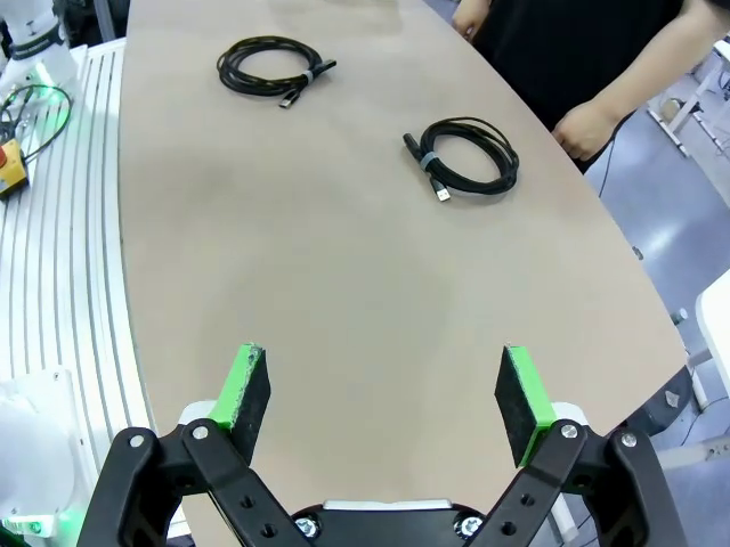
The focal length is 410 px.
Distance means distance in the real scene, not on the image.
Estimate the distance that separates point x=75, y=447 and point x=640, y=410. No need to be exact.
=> 124 centimeters
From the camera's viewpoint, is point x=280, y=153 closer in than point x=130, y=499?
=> nope
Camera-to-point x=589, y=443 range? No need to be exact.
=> 9 centimeters
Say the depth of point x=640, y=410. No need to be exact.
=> 92 centimeters
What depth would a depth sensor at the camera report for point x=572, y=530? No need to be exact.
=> 106 centimeters
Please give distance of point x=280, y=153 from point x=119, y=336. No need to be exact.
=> 31 centimeters
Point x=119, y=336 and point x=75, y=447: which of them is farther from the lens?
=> point x=119, y=336
